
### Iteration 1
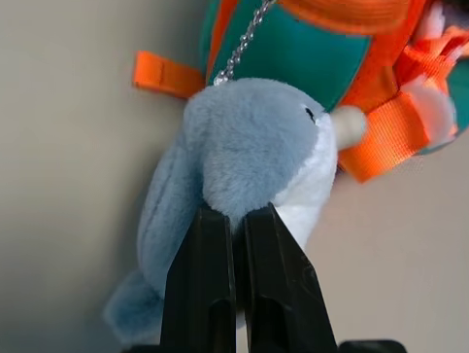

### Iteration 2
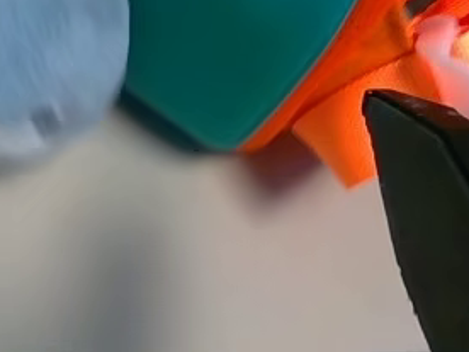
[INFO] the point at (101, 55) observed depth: 7 inches
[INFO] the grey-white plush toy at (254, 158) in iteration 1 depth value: 5 inches
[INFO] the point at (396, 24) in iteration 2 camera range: 7 inches
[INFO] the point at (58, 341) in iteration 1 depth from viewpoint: 5 inches
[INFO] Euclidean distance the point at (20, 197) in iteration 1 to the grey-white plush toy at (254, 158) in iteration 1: 4 inches
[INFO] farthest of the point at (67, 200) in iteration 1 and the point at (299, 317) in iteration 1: the point at (67, 200) in iteration 1
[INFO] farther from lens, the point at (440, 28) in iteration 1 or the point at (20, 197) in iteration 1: the point at (440, 28) in iteration 1
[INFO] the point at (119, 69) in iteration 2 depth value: 7 inches
